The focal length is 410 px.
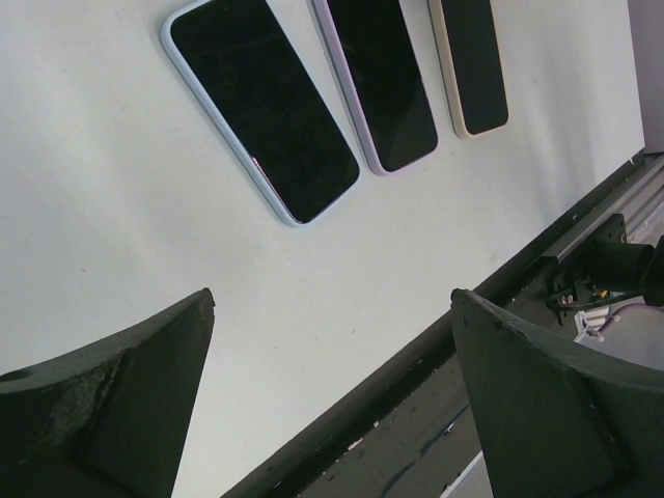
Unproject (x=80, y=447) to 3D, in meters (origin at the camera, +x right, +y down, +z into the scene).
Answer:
(-0.046, 0.036, 0.073)

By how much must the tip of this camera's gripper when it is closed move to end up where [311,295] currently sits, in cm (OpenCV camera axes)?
(-1.6, 1.4, 15.4)

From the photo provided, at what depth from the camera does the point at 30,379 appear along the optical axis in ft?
0.238

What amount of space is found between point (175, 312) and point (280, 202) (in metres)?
0.164

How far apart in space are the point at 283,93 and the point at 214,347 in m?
0.173

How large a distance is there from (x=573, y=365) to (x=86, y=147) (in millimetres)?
242

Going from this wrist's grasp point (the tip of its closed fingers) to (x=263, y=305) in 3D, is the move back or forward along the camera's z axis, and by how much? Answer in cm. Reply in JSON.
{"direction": "forward", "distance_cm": 13.2}

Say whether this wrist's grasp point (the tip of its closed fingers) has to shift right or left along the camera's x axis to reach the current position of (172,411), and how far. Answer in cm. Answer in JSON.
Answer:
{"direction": "left", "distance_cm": 4.4}

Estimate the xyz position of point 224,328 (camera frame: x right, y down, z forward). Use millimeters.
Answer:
(-73, 50, 267)

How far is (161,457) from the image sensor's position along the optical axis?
0.106m

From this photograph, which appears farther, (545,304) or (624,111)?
(624,111)

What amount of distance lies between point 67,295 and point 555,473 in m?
0.234

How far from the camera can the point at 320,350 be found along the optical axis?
0.310 meters

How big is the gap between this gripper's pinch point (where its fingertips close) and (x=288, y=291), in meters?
0.146

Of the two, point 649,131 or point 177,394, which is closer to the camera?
point 177,394

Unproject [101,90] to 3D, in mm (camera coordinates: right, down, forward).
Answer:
(-129, -89, 220)

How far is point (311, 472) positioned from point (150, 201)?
0.233 m

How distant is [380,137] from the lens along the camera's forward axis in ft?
1.030

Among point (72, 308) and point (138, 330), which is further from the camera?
point (72, 308)

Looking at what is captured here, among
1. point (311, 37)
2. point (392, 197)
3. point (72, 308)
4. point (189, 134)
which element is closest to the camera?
point (72, 308)

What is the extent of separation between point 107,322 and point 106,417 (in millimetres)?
169

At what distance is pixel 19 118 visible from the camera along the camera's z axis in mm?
201

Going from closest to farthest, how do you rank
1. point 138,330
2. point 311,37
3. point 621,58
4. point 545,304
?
point 138,330 → point 311,37 → point 545,304 → point 621,58

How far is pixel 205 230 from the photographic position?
257mm

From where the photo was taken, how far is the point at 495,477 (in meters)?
0.110

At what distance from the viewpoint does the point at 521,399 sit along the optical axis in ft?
0.308

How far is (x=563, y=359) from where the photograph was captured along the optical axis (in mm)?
82
